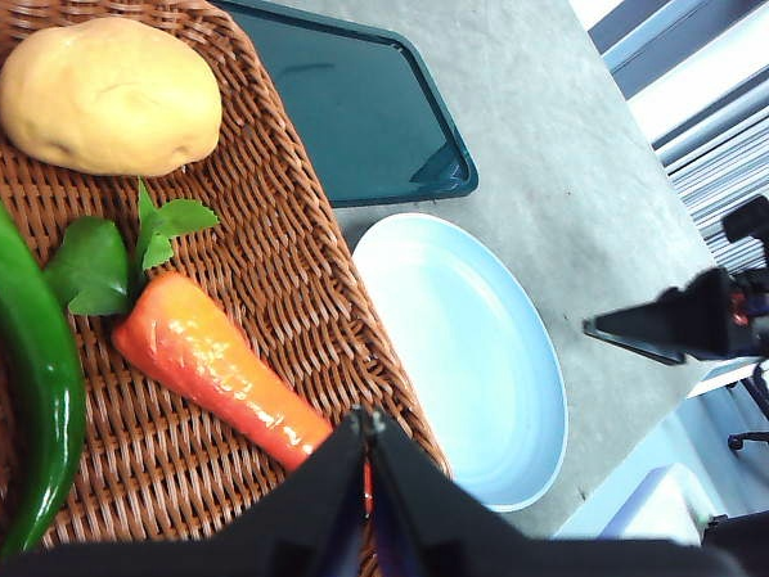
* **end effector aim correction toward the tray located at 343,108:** left by 0.02m; up by 0.06m
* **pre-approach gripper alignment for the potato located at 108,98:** left by 0.10m; up by 0.07m
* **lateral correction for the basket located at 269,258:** left
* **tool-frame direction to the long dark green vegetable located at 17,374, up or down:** down
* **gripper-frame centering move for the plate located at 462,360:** right by 0.07m; down by 0.10m
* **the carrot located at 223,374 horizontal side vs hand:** left
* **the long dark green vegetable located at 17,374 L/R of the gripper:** left
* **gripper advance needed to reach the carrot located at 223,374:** 0.09m
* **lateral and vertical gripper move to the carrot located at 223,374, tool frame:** left by 0.06m; down by 0.03m
